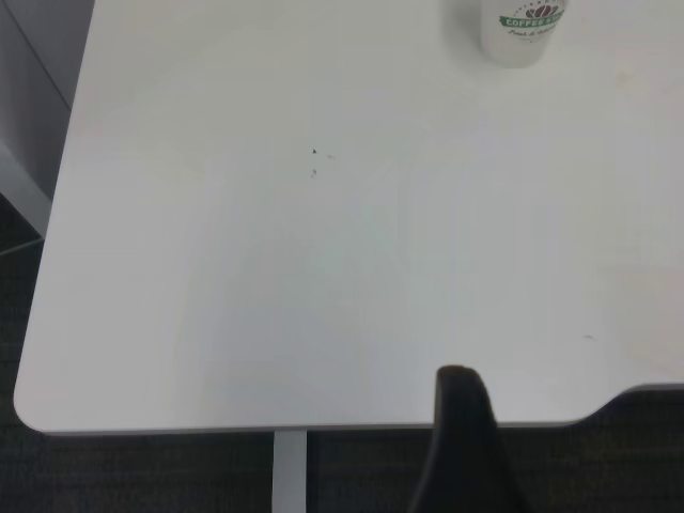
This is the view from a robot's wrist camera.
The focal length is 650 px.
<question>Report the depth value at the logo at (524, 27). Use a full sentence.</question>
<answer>The logo at (524, 27) sits 547 mm from the camera.</answer>
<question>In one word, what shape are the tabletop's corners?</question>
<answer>Rounded</answer>
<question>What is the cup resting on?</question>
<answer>The cup is on a white tabletop.</answer>
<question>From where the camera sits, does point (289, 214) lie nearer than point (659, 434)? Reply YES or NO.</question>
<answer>YES</answer>
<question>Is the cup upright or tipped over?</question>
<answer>The cup is standing upright.</answer>
